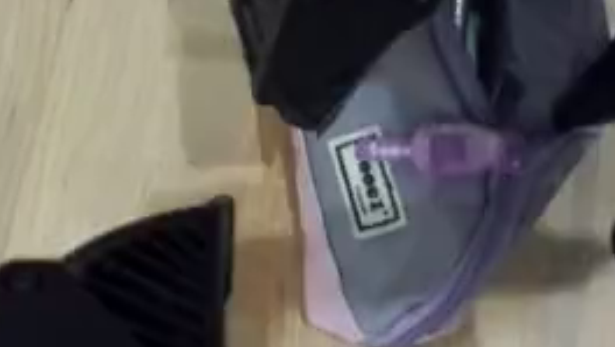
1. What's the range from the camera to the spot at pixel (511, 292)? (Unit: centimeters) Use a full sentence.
The estimated depth of the spot at pixel (511, 292) from the camera is 38.2cm.
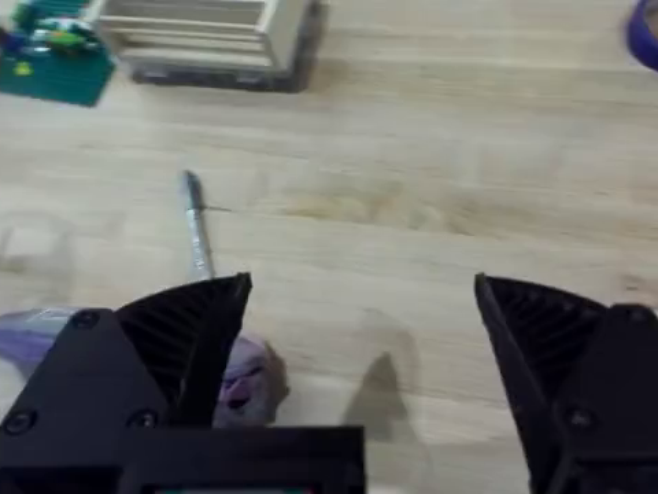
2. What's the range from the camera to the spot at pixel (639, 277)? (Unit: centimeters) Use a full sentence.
The estimated depth of the spot at pixel (639, 277) from the camera is 38.2cm.
